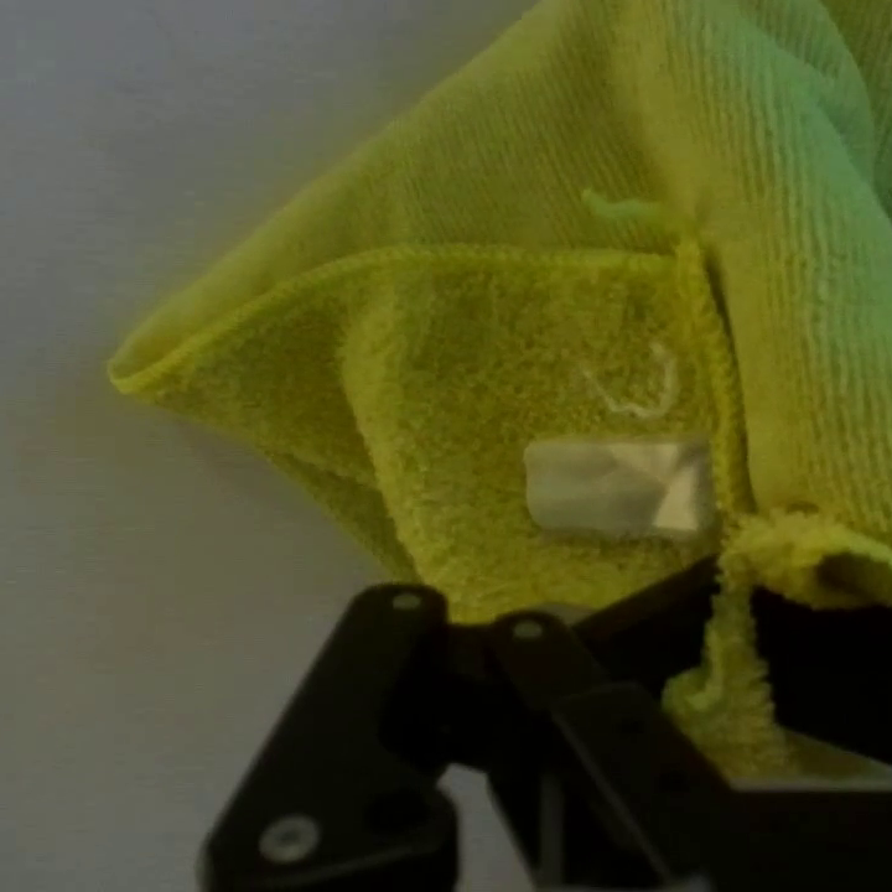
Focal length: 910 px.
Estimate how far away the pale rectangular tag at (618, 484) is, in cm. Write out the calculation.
Physical size ≈ 2.0 cm
Endpoints: (618, 439), (618, 538)
Size in pixels = 538 - 439 = 99 px
Distance = focal length × physical size / size in pixels = 910 × 2.0 / 99 = 18.4 cm
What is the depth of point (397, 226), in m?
0.19
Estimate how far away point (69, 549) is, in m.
0.29
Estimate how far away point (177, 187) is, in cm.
22.2
